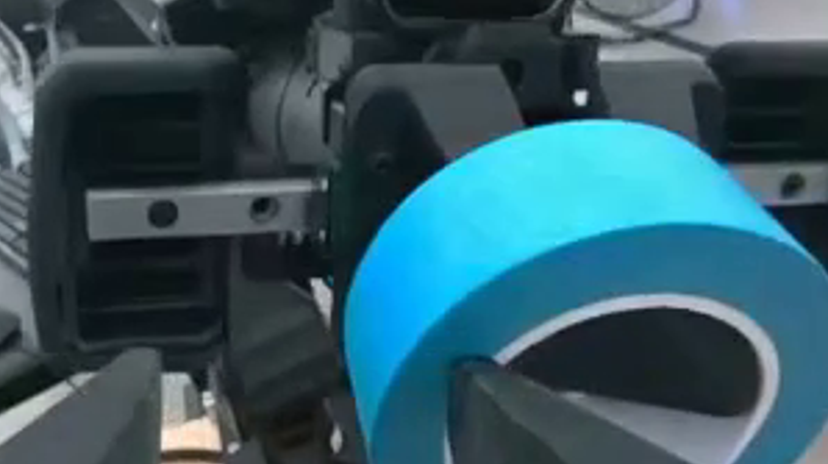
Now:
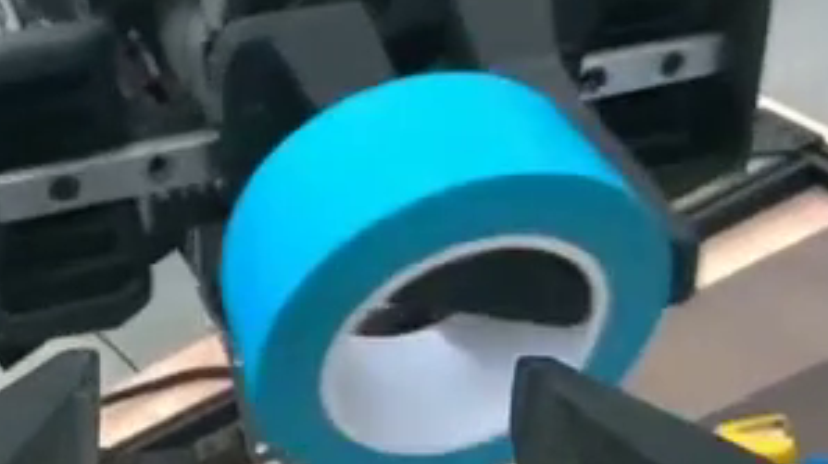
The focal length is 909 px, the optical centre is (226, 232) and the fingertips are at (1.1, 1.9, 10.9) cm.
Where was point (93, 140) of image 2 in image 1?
[197, 170]
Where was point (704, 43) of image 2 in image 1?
[825, 170]
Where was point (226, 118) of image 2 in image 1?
[343, 165]
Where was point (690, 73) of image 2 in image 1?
[809, 198]
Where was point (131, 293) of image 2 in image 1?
[211, 337]
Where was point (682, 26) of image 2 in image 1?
[803, 151]
